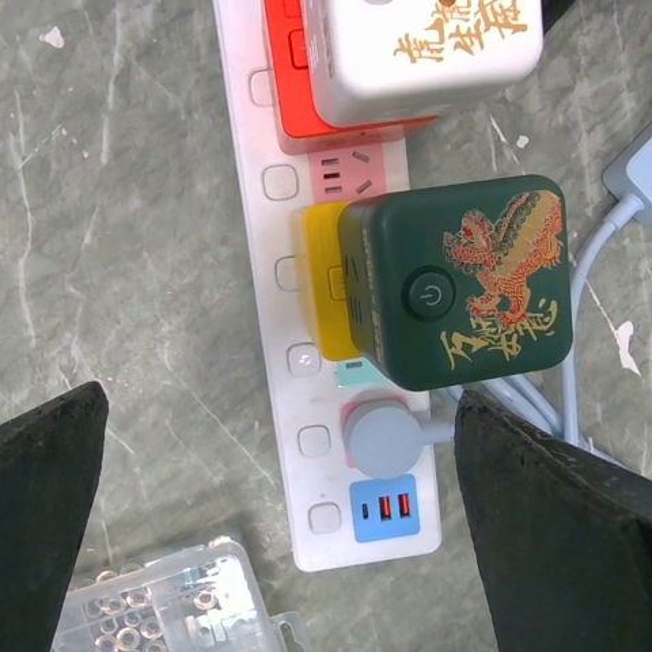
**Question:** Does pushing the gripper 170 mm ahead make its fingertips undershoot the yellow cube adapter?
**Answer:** no

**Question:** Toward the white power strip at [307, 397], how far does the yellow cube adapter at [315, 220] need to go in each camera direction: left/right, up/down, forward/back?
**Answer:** 3 mm left / 73 mm down / 74 mm forward

